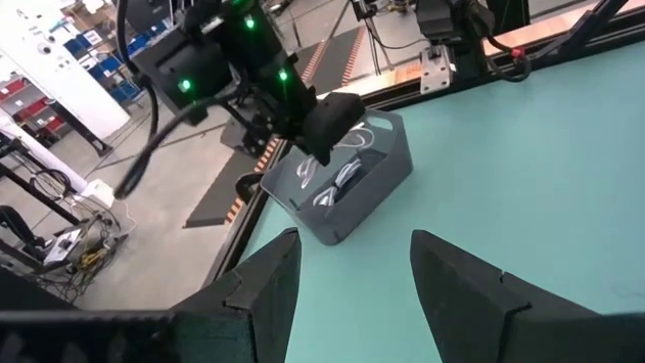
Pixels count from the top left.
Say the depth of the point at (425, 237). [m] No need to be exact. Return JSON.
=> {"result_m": 0.1}
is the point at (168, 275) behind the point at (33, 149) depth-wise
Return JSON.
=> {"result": false}
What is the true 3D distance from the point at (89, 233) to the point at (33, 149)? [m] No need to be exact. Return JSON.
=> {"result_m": 0.9}
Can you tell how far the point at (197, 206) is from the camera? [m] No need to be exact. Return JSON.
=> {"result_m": 2.5}
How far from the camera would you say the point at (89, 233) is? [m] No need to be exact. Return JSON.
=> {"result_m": 2.8}
